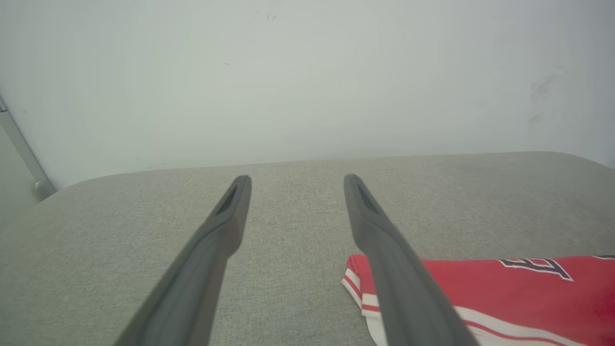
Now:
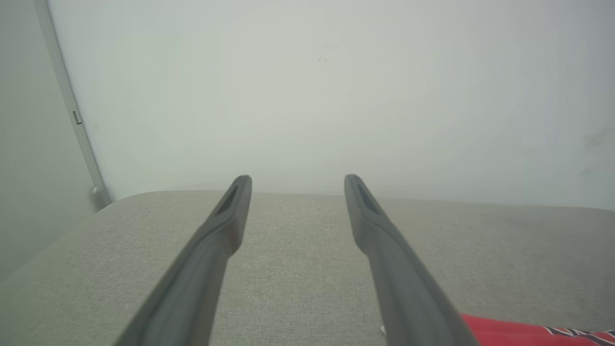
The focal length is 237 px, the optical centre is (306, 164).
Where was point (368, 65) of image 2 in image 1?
[321, 19]
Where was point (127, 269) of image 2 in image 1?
[66, 259]
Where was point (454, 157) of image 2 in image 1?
[413, 113]
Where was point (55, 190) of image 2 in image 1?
out of view
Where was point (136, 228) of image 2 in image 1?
[77, 216]
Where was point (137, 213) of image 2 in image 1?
[78, 200]
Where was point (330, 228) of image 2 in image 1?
[290, 193]
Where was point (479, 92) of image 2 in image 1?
[434, 45]
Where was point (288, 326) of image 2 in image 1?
[245, 292]
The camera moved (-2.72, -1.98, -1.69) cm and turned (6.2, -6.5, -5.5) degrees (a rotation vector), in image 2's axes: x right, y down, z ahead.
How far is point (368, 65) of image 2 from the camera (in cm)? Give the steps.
Same point in image 1: (321, 19)
Lens distortion: small
Without the rotation = (321, 19) rotated by (-6.2, 6.5, 5.5) degrees = (359, 53)
Parallax in y = 53 - 65 = -12 px
Pixels from centre = 53 - 164 = -111 px
Depth = (focal length * move down - pixels from centre * move ahead) / parallax = (237 * (-1.98) - (-111) * (-1.69)) / (-12) = (-469.26 - 187.59) / (-12) = -656.85 / (-12) = 54.7 cm
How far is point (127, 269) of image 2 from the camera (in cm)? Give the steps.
Same point in image 1: (66, 259)
Lens distortion: too large to triangulate
Depth: about 28.0 cm
